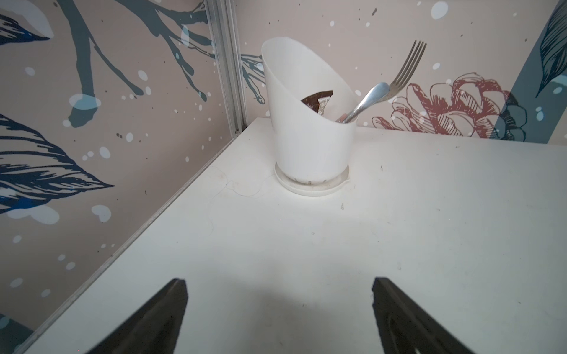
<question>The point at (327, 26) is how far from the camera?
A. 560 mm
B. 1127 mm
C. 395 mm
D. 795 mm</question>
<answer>C</answer>
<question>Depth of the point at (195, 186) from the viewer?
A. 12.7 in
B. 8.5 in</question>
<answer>A</answer>
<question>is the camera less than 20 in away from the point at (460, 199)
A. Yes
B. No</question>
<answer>A</answer>
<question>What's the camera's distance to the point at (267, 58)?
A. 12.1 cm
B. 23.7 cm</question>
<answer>B</answer>
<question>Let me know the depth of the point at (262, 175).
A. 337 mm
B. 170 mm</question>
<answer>A</answer>
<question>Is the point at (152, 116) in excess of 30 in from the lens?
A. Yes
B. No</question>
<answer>B</answer>
